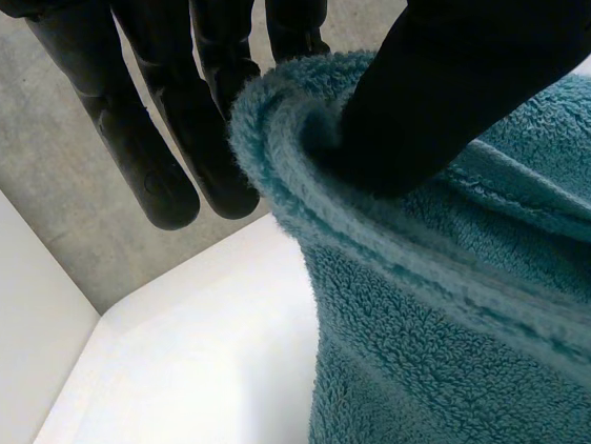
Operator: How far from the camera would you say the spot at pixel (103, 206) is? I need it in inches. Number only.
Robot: 24.6
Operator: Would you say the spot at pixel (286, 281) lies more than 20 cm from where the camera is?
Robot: Yes
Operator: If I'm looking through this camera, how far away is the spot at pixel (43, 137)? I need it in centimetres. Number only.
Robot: 58.5
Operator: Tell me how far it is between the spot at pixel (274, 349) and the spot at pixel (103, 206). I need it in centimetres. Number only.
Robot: 42.2
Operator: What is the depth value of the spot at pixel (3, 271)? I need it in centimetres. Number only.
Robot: 49.9
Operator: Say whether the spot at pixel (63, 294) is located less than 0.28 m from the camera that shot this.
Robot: No
